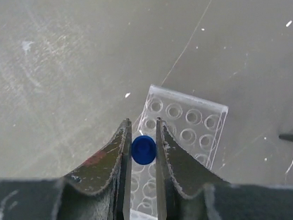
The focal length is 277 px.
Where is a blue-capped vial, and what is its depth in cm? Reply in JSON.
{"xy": [143, 149], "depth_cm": 12.9}
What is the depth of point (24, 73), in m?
0.306
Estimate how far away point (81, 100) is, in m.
0.298
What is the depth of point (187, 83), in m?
0.292
